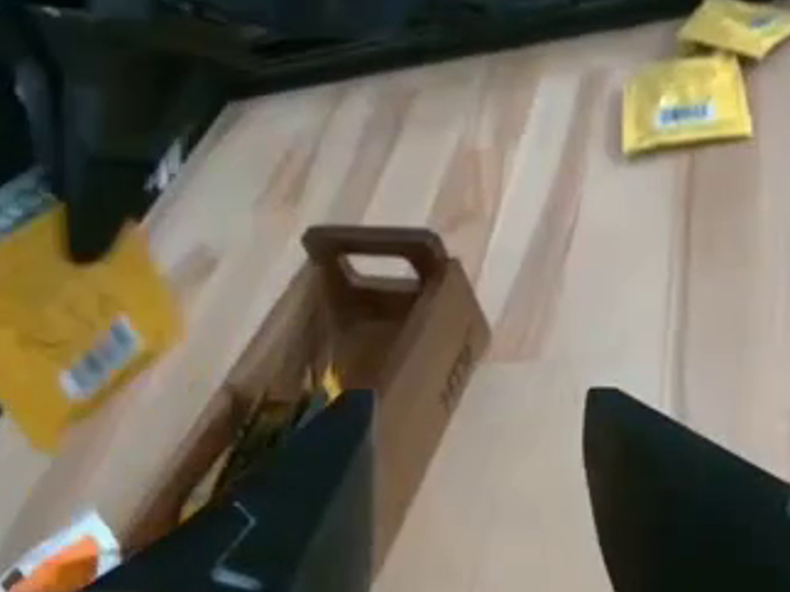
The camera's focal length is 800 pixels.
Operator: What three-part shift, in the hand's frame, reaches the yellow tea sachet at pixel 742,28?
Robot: right: 17.0 cm / up: 4.1 cm / forward: 37.1 cm
